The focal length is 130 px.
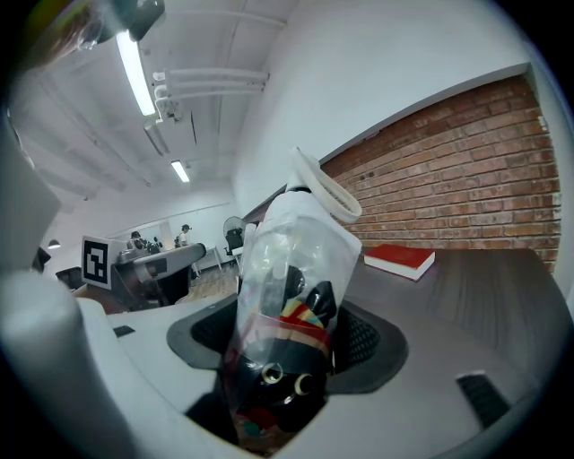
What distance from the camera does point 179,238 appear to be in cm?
375.2

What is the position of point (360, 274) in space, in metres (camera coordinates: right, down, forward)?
(0.317, 0.199, 0.522)

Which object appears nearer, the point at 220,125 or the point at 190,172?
the point at 220,125

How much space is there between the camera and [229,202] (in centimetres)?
466.8

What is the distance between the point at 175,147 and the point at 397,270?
3362 millimetres

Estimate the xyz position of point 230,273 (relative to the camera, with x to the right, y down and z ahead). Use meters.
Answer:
(-1.521, 1.264, 3.499)

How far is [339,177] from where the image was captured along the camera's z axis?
40.05 inches

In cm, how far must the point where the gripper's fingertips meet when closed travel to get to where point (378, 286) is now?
46.9

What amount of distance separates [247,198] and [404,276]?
3207mm

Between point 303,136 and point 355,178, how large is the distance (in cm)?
57.8

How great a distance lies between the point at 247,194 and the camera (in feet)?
10.30

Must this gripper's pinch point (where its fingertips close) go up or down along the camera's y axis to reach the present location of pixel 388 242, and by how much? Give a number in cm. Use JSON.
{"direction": "down", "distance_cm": 4.3}

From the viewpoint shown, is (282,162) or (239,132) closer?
(282,162)

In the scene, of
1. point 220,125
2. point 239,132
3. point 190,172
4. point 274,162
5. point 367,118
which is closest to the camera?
point 367,118

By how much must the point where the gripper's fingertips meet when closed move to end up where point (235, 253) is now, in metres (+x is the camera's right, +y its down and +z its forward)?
(-0.807, 0.351, 1.987)

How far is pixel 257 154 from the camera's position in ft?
6.54

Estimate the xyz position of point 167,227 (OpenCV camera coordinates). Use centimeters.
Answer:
(-406.2, -3.4, 377.6)

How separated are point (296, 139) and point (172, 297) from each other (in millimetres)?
1373

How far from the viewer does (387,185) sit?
70.3cm

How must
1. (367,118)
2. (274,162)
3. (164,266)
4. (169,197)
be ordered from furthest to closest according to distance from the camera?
(169,197) → (274,162) → (367,118) → (164,266)

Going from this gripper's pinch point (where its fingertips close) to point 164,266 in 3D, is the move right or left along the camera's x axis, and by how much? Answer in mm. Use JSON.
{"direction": "left", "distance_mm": 151}

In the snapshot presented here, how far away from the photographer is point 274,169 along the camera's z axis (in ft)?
5.45

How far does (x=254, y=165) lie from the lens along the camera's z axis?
2.26 meters

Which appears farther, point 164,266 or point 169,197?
point 169,197

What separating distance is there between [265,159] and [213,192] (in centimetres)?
350.0

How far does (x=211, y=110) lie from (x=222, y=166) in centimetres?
226.5

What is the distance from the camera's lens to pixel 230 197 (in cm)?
467.8
